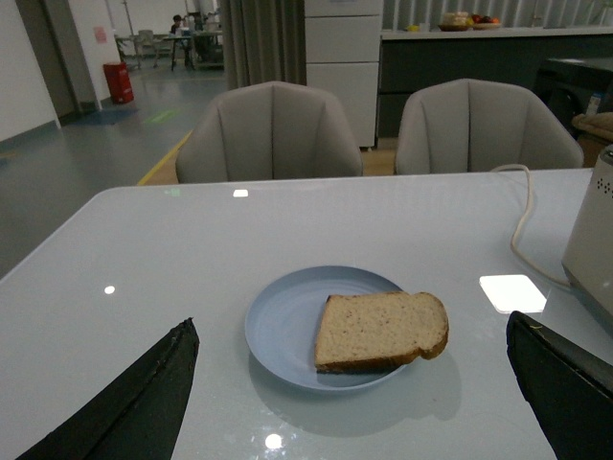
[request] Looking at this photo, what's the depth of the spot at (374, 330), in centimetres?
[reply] 40.4 cm
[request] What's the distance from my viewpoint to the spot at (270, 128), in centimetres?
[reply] 103.0 cm
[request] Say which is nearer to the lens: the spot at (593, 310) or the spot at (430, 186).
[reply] The spot at (593, 310)
